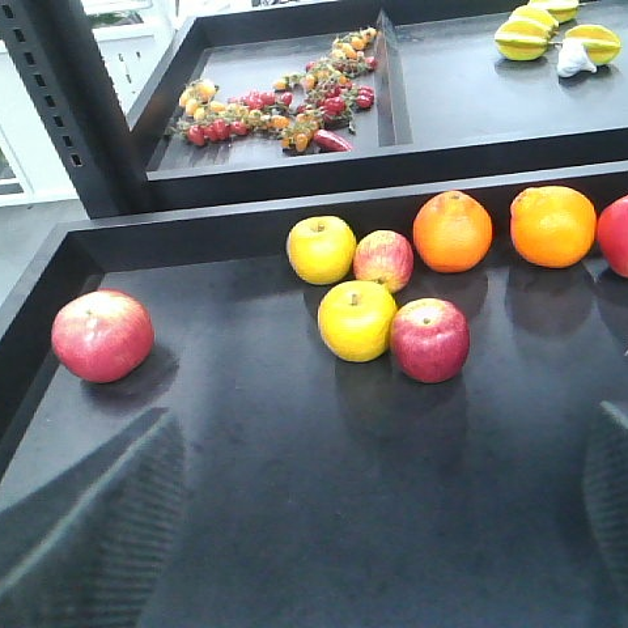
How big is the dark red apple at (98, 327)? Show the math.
Real size ≈ 9.0 cm
Opposite edges: (77, 297), (128, 372)
Size in pixels = √((128 - 77)² + (372 - 297)²) = 91 px
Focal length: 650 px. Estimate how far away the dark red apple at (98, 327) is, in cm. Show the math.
Distance = focal length × real size / size in pixels = 650 × 9.0 / 91 = 64.3 cm
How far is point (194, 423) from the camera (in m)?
0.558
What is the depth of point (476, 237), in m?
0.713
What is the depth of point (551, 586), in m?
0.466
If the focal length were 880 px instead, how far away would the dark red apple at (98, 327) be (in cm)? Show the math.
Distance = focal length × real size / size in pixels = 880 × 9.0 / 91 = 87.0 cm
